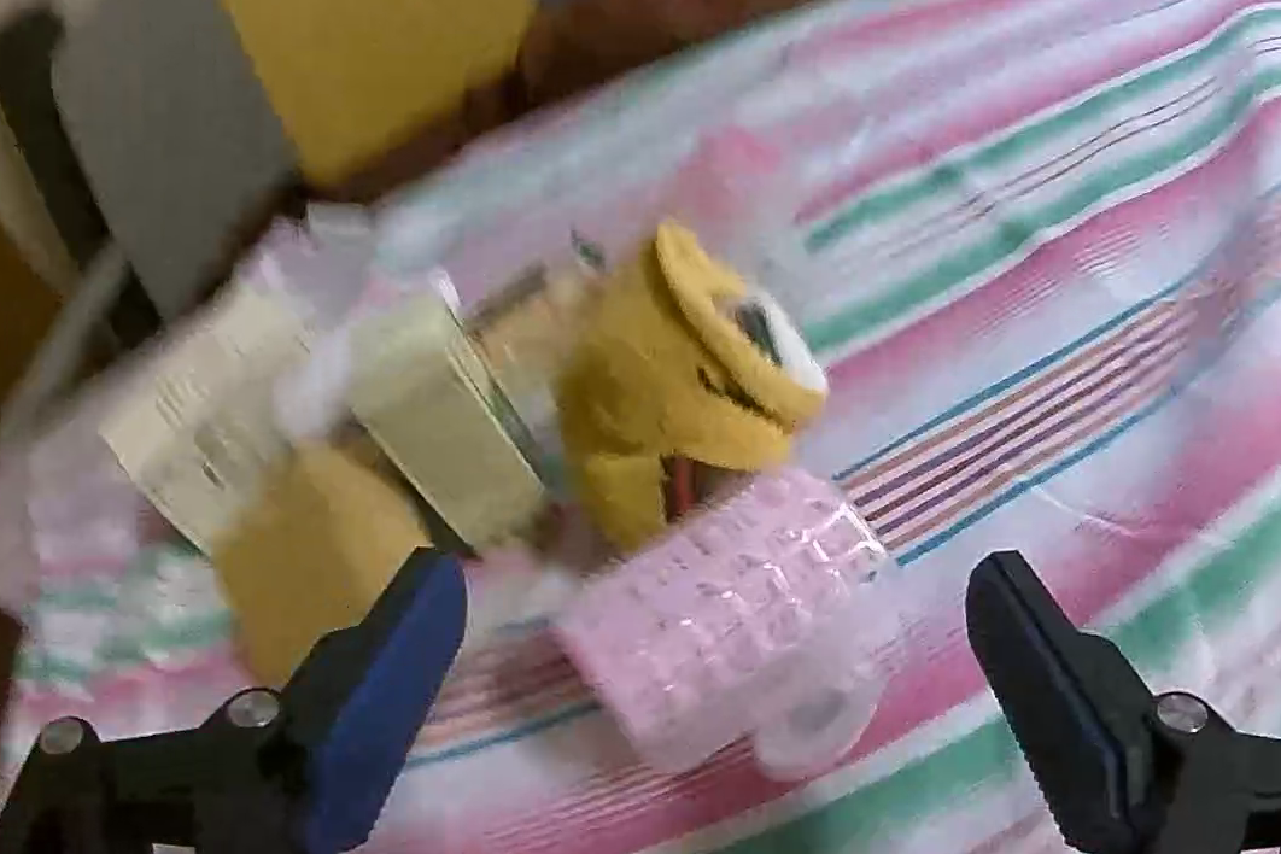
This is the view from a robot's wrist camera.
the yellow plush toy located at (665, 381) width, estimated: 6 centimetres.
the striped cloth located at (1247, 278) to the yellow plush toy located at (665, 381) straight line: 18 centimetres.
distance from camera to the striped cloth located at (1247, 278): 18 centimetres.
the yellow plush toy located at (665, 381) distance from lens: 16 centimetres.
